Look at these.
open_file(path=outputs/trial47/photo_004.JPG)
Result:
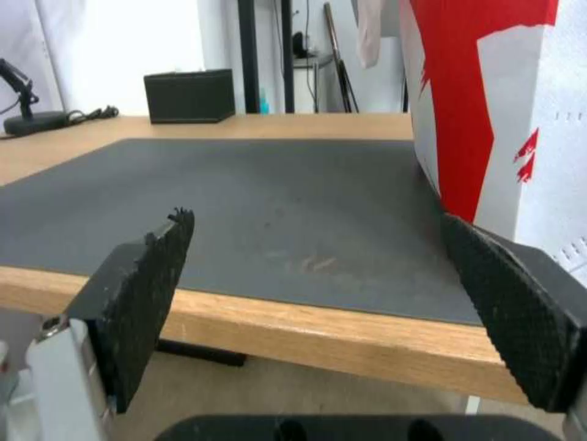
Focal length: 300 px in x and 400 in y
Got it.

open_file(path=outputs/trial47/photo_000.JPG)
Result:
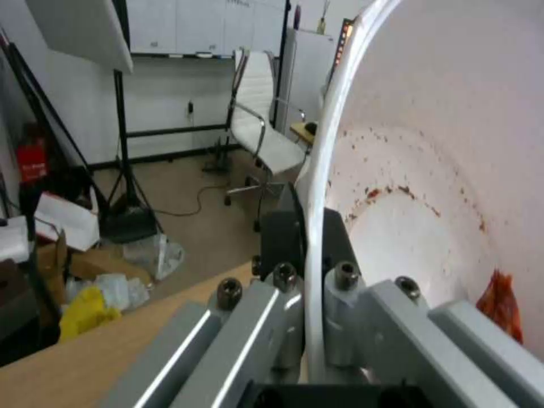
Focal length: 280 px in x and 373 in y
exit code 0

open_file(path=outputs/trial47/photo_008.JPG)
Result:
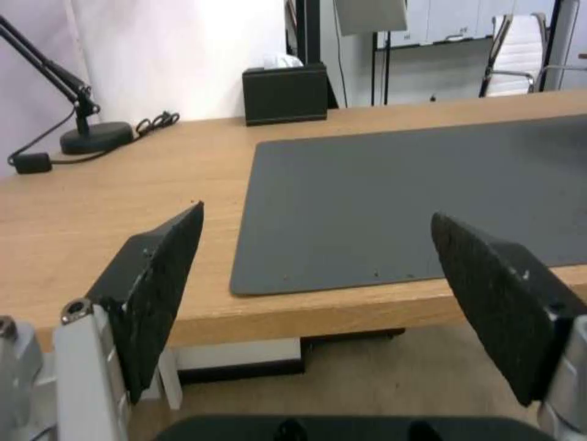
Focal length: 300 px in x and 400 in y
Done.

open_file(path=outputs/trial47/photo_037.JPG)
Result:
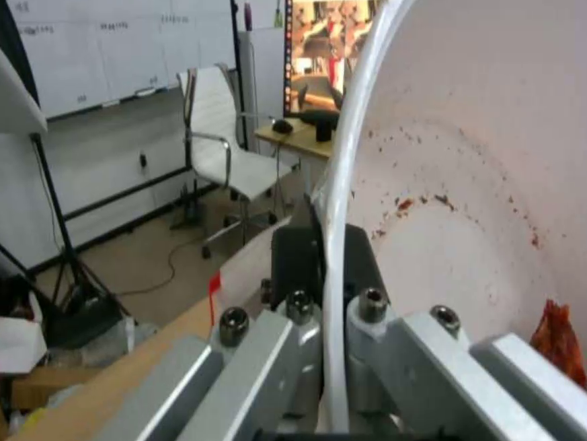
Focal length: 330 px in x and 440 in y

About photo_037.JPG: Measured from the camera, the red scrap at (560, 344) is 19cm away.
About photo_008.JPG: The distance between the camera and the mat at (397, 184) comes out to 40cm.
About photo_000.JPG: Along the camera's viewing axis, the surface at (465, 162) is 21cm out.
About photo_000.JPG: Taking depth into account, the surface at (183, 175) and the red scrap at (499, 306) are 272cm apart.
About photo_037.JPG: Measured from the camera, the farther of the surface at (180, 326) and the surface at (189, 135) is the surface at (189, 135).
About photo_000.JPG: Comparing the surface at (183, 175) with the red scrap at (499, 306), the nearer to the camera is the red scrap at (499, 306).
